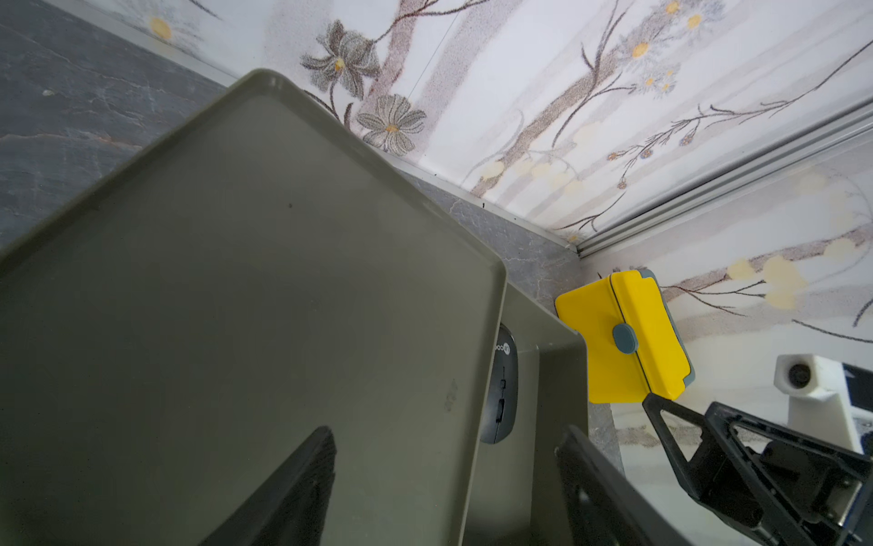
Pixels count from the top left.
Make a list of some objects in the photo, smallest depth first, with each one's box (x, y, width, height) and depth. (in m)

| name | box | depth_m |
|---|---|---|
| olive green storage box | [0, 71, 587, 475] | 0.137 |
| black computer mouse | [480, 324, 38, 120] | 0.239 |
| yellow lunch box | [555, 269, 140, 134] | 0.518 |

